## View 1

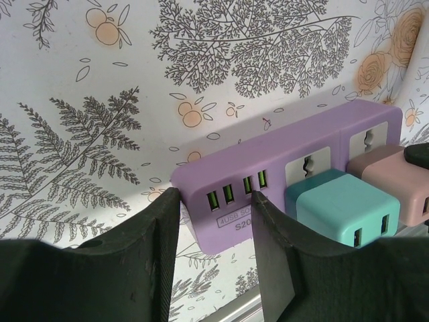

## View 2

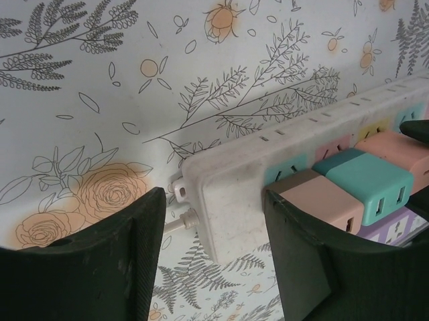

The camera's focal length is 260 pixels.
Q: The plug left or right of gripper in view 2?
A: right
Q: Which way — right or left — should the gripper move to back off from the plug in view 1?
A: left
